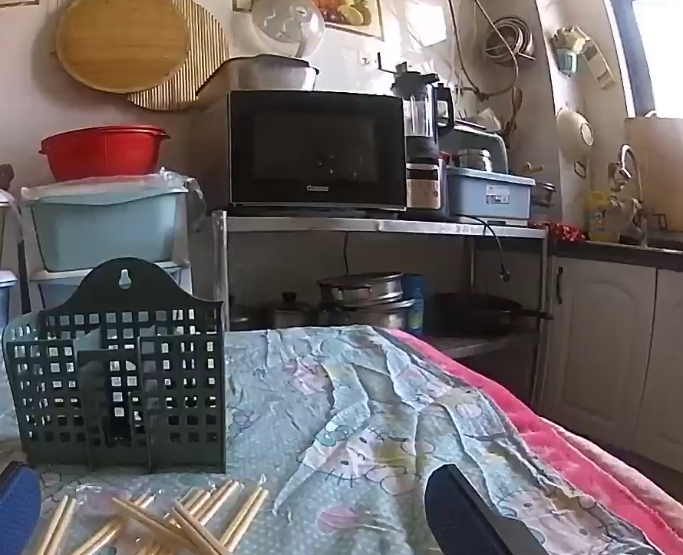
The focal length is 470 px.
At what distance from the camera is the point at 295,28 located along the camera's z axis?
4.411 ft

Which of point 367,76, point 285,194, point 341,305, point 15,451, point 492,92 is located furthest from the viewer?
point 492,92

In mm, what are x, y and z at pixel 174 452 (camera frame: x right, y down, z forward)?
(-124, 133, 325)

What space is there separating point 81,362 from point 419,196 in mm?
1079

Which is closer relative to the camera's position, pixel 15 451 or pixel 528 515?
pixel 528 515

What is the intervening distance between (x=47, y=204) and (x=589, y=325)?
1586 mm

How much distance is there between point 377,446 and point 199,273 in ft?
2.699

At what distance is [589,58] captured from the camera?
1.784m

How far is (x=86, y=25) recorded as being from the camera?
3.386 ft

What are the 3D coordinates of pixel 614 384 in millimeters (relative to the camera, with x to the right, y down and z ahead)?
(933, 309, 1361)

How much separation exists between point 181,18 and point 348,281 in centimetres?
90.1

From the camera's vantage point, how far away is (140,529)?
239mm

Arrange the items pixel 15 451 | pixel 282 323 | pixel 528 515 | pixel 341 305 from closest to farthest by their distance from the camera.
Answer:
pixel 528 515
pixel 15 451
pixel 341 305
pixel 282 323

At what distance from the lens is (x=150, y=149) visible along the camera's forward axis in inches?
36.80

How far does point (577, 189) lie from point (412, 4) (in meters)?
1.004

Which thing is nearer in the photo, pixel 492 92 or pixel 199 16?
pixel 199 16

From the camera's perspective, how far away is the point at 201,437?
0.328 meters

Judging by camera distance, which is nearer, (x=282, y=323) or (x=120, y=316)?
(x=120, y=316)

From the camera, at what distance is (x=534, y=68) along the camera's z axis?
1.771 m

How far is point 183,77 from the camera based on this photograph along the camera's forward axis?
120.4 centimetres

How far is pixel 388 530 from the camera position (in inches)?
10.13

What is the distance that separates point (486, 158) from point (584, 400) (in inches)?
34.28

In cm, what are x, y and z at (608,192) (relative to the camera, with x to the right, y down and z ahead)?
(114.7, -38.4, 174.4)
